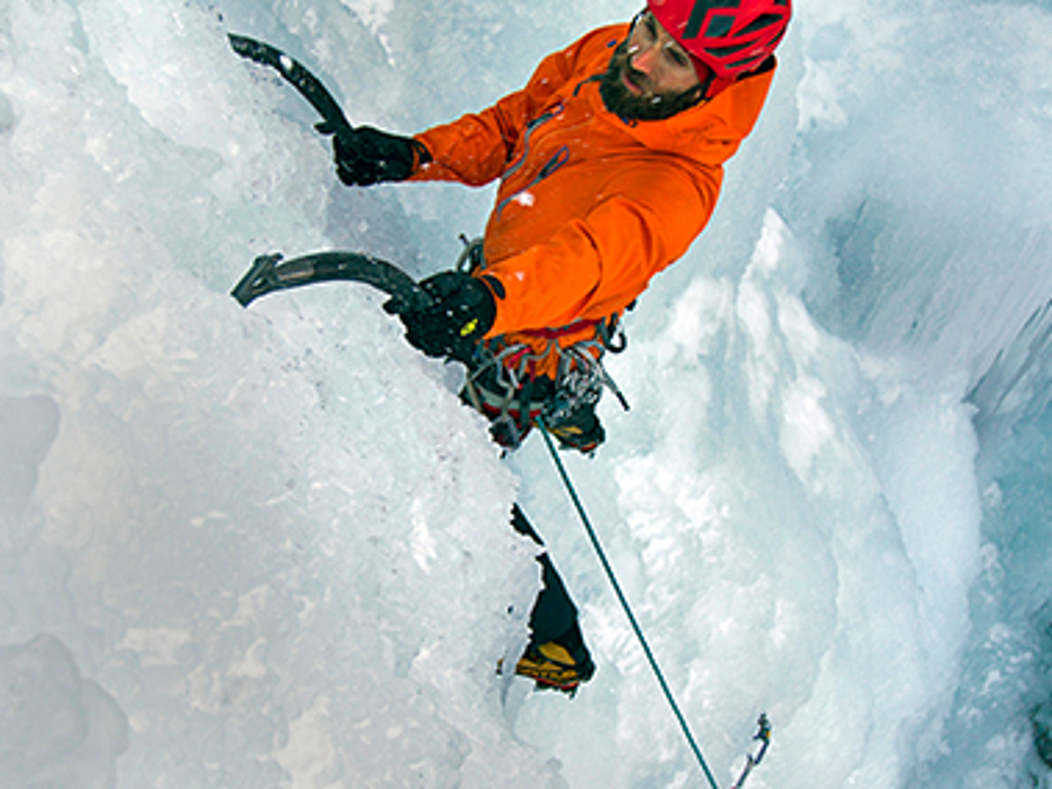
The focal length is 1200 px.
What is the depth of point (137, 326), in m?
1.987
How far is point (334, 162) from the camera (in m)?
2.661
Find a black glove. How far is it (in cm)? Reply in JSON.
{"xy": [448, 315], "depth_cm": 203.0}
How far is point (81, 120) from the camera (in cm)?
200.0
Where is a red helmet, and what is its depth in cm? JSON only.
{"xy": [723, 6], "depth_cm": 226.4}
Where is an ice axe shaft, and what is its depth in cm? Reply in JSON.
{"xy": [326, 273], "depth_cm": 208.7}
